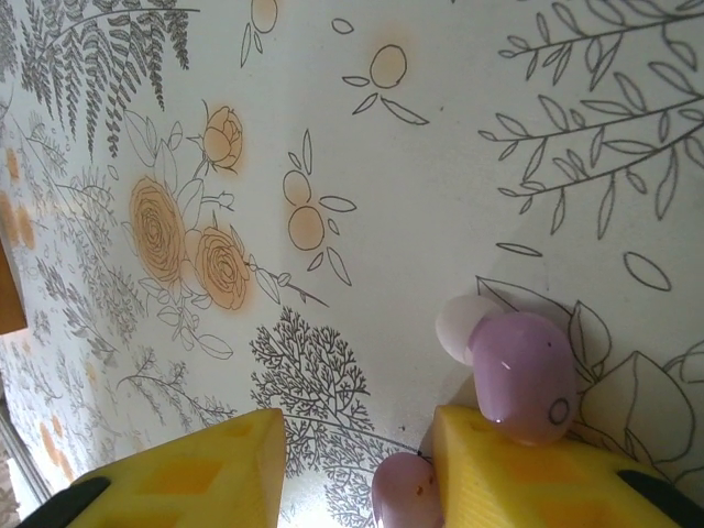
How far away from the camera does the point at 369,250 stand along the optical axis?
0.315ft

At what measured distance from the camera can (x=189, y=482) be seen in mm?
68

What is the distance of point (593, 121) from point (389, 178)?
0.125 ft

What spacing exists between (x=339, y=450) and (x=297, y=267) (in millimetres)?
52

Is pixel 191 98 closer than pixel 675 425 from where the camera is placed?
No

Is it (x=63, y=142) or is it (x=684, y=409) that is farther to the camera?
(x=63, y=142)

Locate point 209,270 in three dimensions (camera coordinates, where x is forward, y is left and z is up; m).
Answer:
(0.140, 0.048, -0.002)

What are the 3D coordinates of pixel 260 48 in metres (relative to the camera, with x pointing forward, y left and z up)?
(0.104, 0.023, 0.052)

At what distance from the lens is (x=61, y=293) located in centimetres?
25.2

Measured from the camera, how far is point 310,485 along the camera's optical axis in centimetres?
13.0

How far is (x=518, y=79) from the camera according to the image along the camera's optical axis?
0.069 meters

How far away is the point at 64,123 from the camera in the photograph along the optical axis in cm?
19.4

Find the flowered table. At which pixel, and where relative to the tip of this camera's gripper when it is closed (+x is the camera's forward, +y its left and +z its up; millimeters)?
[363, 164], offset (-1, -1, 57)

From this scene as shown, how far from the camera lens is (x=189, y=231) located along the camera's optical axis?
143 millimetres

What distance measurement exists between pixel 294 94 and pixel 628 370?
0.087 m

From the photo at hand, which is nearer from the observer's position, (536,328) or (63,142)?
(536,328)

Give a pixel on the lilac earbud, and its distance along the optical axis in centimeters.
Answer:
(521,373), 6.8 centimeters

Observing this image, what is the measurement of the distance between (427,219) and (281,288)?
51 millimetres

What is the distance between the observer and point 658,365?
65 mm
